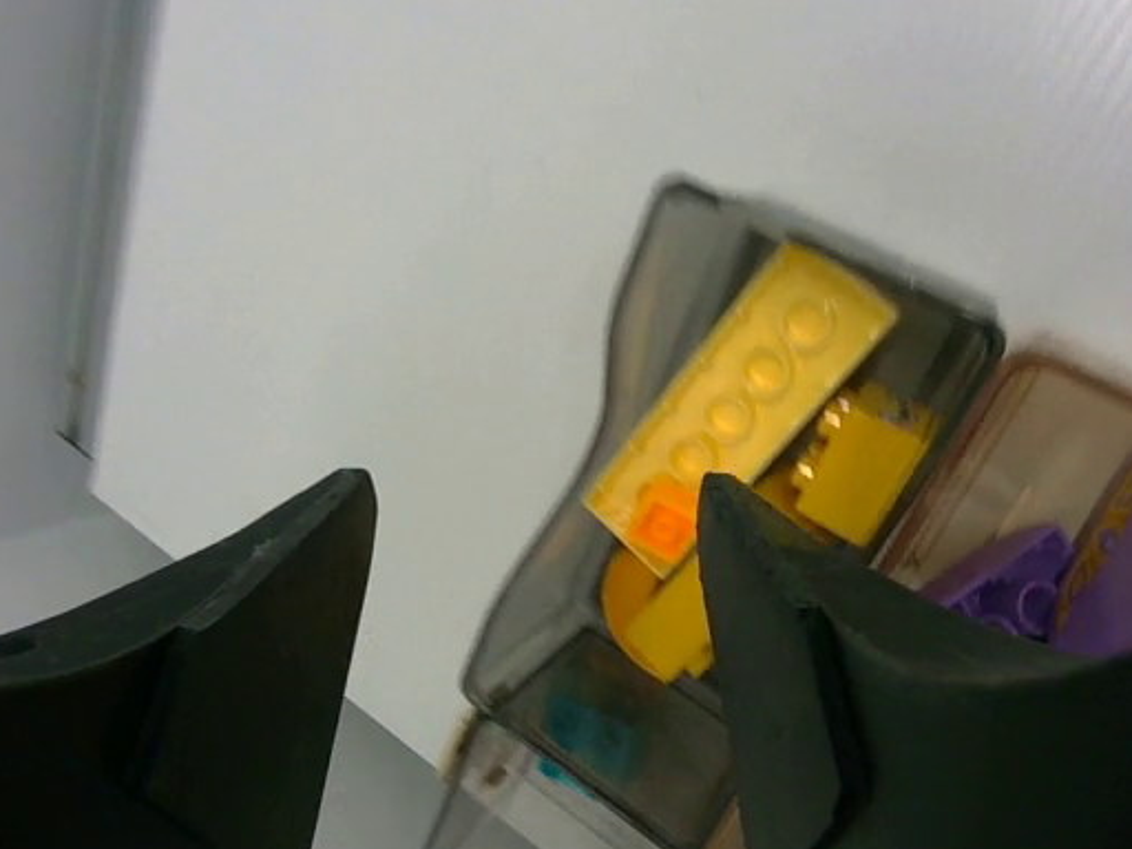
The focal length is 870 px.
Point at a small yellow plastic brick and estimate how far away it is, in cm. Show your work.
Location: (803, 326)
Edge pixels: (617, 535), (848, 273)
Size in the image = sqrt((848 - 617)^2 + (535 - 273)^2) = 349 px
Real size: about 9.3 cm
Distance from the camera = focal length * real size / size in the image = 870 * 9.3 / 349 = 23.2 cm
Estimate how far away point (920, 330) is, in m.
0.230
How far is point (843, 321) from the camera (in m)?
0.208
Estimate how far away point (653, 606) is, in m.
0.248
